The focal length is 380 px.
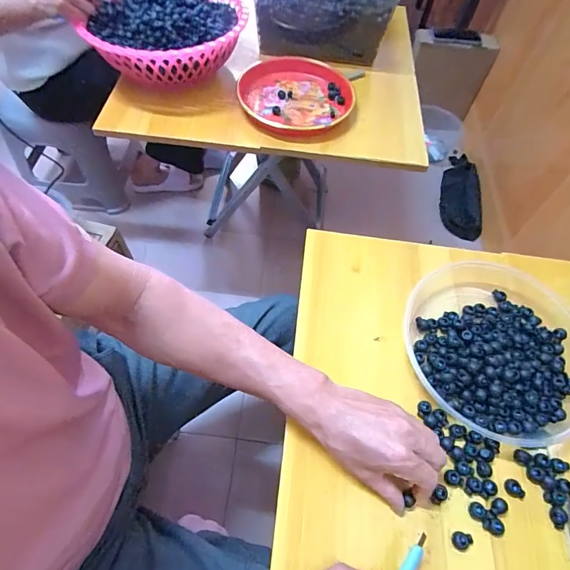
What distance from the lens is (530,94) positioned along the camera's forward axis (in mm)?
1138

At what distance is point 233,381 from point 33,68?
86.6cm

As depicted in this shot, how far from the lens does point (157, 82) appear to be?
0.689 metres

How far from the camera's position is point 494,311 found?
1.650ft

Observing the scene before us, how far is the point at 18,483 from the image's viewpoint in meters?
0.260

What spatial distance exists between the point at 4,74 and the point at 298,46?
0.666 m

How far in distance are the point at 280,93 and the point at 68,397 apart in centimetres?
65.5

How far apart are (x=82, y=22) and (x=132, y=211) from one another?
67.1cm

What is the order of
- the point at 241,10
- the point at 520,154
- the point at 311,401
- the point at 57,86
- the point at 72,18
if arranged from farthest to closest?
1. the point at 520,154
2. the point at 57,86
3. the point at 241,10
4. the point at 72,18
5. the point at 311,401

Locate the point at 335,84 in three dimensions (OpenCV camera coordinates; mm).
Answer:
(101, -402, 756)

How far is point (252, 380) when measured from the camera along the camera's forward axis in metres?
0.377

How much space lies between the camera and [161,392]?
562mm

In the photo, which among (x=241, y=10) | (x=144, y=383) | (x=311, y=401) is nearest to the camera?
(x=311, y=401)

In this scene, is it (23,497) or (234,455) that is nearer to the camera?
(23,497)

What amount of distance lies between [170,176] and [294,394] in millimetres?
1039

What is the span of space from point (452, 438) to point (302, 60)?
71.9cm

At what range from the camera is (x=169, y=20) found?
2.207ft

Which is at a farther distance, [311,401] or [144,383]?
[144,383]

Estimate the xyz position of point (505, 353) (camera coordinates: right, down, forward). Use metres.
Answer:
(0.270, 0.085, 0.461)

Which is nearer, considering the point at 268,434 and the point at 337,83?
the point at 337,83

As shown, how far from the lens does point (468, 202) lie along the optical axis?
4.284 ft

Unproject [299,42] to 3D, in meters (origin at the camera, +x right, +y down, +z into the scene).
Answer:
(0.033, -0.538, 0.835)

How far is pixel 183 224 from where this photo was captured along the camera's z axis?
1274mm
